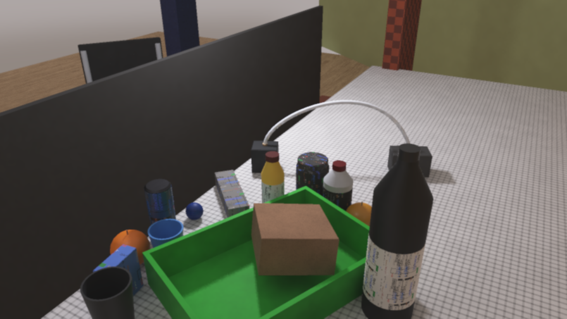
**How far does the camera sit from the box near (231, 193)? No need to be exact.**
1040 mm

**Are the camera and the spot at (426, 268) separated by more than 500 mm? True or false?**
true

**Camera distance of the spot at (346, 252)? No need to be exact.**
904 mm

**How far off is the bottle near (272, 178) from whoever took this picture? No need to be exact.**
956 mm

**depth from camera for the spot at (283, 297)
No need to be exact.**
794 mm

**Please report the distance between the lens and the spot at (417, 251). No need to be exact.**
671 mm

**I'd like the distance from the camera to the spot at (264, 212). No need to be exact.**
841 mm

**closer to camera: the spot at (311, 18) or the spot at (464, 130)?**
the spot at (464, 130)

